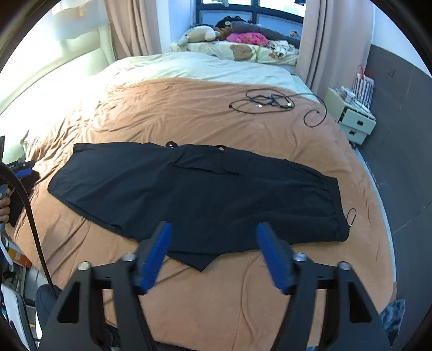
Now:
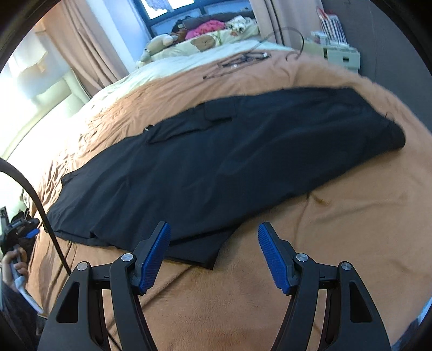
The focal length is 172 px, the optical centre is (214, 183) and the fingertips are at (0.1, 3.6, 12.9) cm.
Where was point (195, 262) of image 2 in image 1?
[192, 266]
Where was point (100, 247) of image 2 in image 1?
[121, 235]
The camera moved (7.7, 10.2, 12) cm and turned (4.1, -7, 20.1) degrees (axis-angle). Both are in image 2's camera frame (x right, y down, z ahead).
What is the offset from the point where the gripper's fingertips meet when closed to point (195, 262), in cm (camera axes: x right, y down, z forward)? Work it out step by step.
In image 1: (192, 266)
Lens distortion: small
Without the rotation = (192, 266) rotated by (-4.1, 7, -20.1) degrees = (245, 281)
Parallax in x = 245 - 195 = 50 px
Pixels from centre = 245 - 214 = 31 px
Depth = (focal length · move right - pixels from centre · move ahead) / parallax = (172 · 7.7 - 31 · 12) / 50 = (1324.4 - 372) / 50 = 952.4 / 50 = 19.0 cm
Right of the camera ≈ -2.3 cm
Down from the camera ≈ 9.6 cm
Offset = (right, down, depth) - fingertips = (-2.3, 9.6, 19.0) - (0.1, 3.6, 12.9) = (-2.4, 6.0, 6.1) cm
Is that point where the fingertips would close? no
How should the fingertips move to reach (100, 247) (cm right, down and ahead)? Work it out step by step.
In image 1: (121, 235)
Lens distortion: too large to triangulate
Depth ≈ 24.4 cm
Right of the camera ≈ -20.7 cm
Down from the camera ≈ 11.6 cm
Offset = (right, down, depth) - fingertips = (-20.7, 11.6, 24.4) - (0.1, 3.6, 12.9) = (-20.8, 8.0, 11.5) cm
Is that point where the fingertips would close? no
